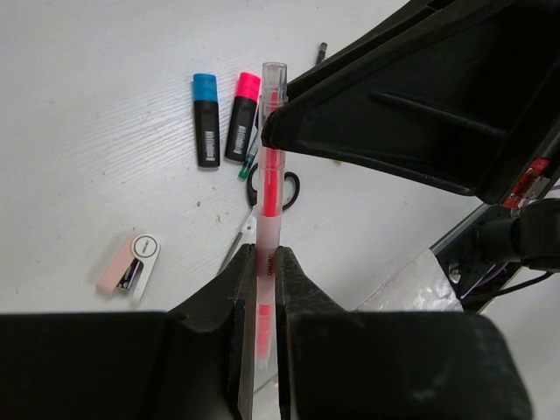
Measured across, the blue-capped highlighter at (205, 89) comes to 2.6 centimetres.
The real-world length of the blue-capped highlighter at (205, 89) comes to approximately 10.7 centimetres.
Seen from the camera, the blue-capped highlighter at (205, 89) lies at a depth of 37.8 centimetres.
